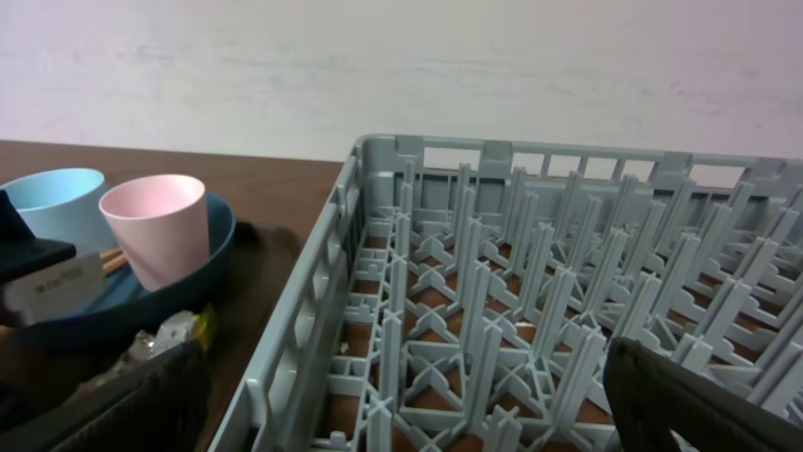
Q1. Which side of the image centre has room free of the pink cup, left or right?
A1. right

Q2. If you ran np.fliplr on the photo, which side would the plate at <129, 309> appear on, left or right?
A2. right

